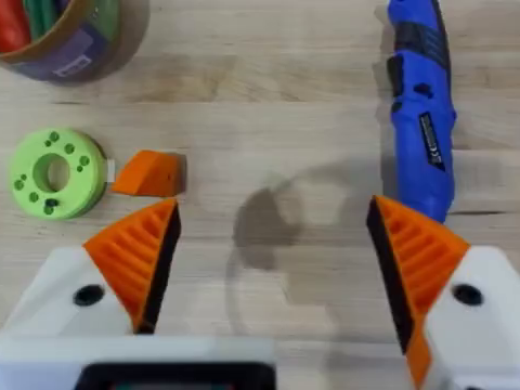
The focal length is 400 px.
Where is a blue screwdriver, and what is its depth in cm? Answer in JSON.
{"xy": [423, 108], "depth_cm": 33.2}
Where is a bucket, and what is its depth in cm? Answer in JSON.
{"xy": [36, 39], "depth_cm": 32.8}
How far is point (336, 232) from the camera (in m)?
0.374
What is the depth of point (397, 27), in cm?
35.3
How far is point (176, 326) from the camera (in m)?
0.382
